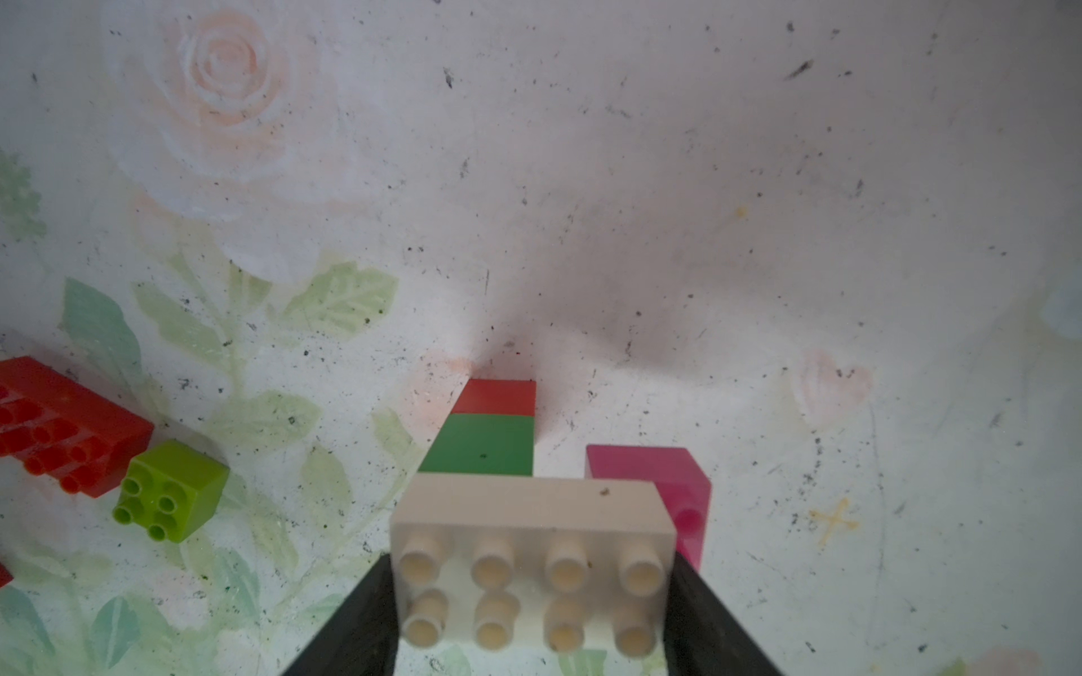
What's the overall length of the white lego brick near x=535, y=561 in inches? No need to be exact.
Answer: 2 inches
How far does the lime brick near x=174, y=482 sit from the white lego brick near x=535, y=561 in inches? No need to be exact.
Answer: 7 inches
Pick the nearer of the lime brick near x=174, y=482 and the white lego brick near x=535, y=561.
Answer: the white lego brick
